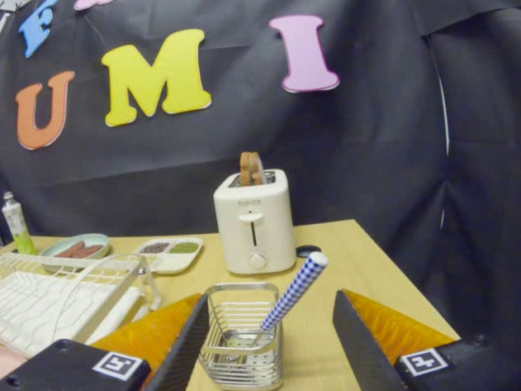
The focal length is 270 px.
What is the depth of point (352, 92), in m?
0.69
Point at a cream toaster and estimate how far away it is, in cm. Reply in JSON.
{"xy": [253, 212], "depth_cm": 38.3}
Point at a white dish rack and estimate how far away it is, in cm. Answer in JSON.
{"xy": [63, 301], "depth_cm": 31.1}
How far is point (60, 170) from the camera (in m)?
0.67
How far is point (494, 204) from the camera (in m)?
0.53
